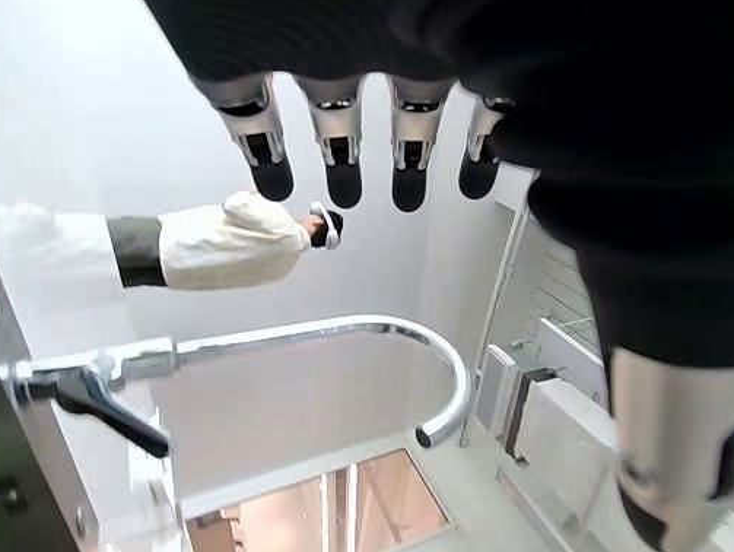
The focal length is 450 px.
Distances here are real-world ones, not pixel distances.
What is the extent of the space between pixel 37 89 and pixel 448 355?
0.703 meters

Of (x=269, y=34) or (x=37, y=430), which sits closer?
(x=269, y=34)

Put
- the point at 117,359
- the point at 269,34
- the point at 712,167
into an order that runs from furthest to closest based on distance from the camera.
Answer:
the point at 117,359 > the point at 269,34 > the point at 712,167

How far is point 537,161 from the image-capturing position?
0.058m

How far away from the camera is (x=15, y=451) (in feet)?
1.329

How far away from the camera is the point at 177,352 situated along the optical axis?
0.432 m

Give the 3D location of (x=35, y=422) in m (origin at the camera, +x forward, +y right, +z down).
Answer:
(0.437, -0.300, 0.135)

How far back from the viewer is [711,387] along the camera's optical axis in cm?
5.3

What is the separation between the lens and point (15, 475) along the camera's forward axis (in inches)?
16.25

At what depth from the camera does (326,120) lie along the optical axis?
5.21 inches

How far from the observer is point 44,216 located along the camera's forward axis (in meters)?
0.638

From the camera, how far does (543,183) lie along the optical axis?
0.206ft

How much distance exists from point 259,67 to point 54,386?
40.5 centimetres

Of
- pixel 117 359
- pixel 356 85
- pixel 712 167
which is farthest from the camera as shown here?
pixel 117 359

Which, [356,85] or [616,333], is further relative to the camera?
[356,85]

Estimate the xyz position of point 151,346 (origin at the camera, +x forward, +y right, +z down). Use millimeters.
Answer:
(430, -194, 65)

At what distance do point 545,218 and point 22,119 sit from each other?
2.444 ft

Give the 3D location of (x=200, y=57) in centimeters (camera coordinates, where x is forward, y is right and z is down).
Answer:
(7.9, -2.7, -3.5)

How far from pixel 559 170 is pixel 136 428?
1.352 feet

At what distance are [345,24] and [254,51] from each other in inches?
0.65

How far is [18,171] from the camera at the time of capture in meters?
0.570

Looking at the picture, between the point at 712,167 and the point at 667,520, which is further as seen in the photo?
the point at 667,520
